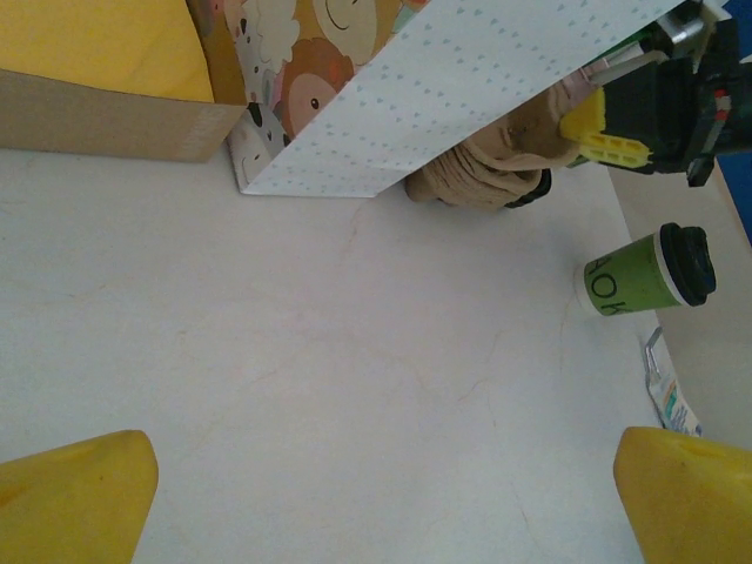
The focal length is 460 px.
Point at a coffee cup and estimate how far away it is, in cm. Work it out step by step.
Pixel: (635, 279)
Opposite edges: (644, 237), (653, 309)
Apparent span = sqrt((653 - 644)**2 + (309 - 237)**2) = 73 px
Physical span ~ 7.6 cm
Depth = focal length * physical span / apparent span = 460 * 7.6 / 73 = 47.9 cm
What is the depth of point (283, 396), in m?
0.261
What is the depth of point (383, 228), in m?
0.356
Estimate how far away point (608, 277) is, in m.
0.503
